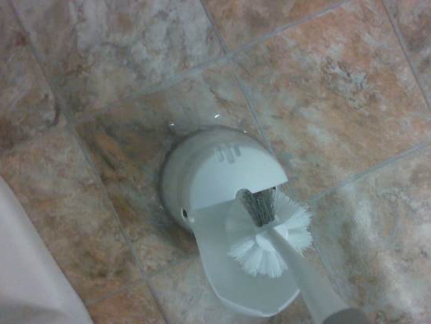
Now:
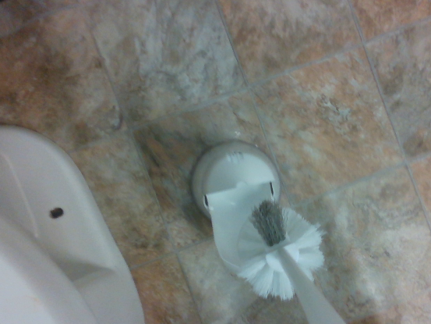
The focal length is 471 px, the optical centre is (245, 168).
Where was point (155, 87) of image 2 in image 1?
[100, 61]
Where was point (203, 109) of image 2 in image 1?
[168, 87]
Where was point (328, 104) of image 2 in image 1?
[336, 69]
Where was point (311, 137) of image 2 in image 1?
[316, 114]
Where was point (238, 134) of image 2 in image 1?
[219, 118]
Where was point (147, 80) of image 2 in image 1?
[89, 55]
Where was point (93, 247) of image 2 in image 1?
[35, 287]
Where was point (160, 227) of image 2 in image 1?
[122, 248]
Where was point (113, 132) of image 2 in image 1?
[48, 129]
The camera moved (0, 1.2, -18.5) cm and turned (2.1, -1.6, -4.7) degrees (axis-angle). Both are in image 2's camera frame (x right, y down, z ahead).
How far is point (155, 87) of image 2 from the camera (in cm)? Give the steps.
In image 1: (100, 61)
Lens distortion: small
With the camera's turn undone = (100, 61) rotated by (-2.1, 1.6, 4.7) degrees = (124, 69)
Disparity in x = 124 - 155 = -31 px
Pixels from centre = 124 - 245 = -121 px
Depth = (focal length · move right - pixels from centre · move ahead) / disparity = (471 · 0 - (-121) · (-18.5)) / (-31) = (0 - 2238.5) / (-31) = -2238.5 / (-31) = 72.2 cm
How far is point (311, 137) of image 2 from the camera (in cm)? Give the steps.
In image 1: (316, 114)
Lens distortion: small
With the camera's turn undone = (316, 114) rotated by (-2.1, 1.6, 4.7) degrees = (333, 138)
Disparity in x = 333 - 311 = 22 px
Pixels from centre = 333 - 245 = 88 px
Depth = (focal length · move right - pixels from centre · move ahead) / disparity = (471 · 0 - 88 · (-18.5)) / 22 = (0 - (-1628)) / 22 = 1628 / 22 = 74.0 cm
